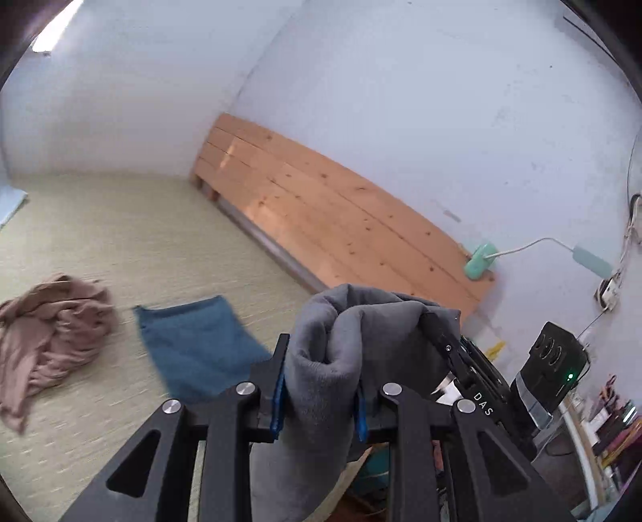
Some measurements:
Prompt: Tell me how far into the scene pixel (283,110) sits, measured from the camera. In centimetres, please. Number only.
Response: 95.6

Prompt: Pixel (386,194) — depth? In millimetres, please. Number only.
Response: 752

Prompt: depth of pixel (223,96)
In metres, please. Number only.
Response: 1.028

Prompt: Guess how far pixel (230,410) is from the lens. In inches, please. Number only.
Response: 2.6

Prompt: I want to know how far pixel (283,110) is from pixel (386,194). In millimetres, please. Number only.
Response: 673

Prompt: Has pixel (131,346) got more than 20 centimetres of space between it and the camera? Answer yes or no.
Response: Yes.

